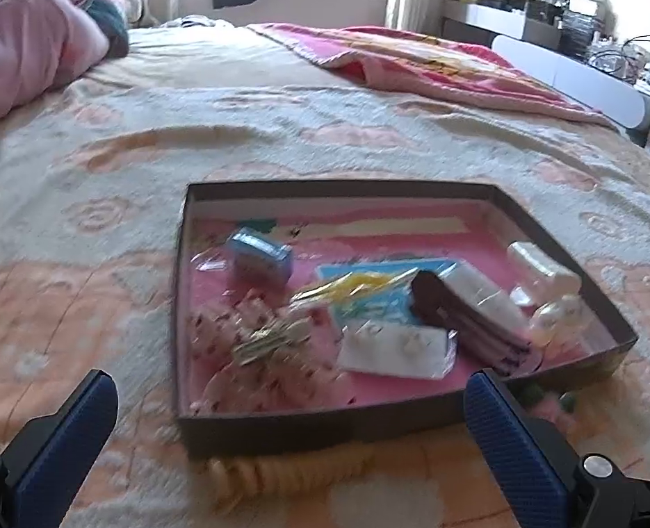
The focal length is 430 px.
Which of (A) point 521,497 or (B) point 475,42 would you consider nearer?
(A) point 521,497

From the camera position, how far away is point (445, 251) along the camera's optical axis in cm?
36.6

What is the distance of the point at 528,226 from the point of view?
14.50 inches

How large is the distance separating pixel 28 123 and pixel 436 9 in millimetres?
2866

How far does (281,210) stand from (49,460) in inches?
12.58

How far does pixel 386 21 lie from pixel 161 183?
8.970 feet

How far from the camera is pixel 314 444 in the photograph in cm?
19.5

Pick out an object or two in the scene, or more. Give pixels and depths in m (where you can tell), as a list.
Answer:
- coiled hair tie [289, 476]
- plush bed [11, 317]: 0.245 m

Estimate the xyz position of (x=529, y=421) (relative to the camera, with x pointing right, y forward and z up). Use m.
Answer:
(0.048, 0.086, -0.036)

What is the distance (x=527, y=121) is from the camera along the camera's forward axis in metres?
0.798

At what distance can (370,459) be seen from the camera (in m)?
0.201

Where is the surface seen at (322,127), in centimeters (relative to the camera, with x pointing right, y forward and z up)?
(-0.2, 58.0, 19.1)

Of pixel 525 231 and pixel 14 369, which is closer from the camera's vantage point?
pixel 14 369

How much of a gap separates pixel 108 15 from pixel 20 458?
1.227 metres

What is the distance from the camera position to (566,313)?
0.869 feet

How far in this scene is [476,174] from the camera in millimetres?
527

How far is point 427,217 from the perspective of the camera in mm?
405
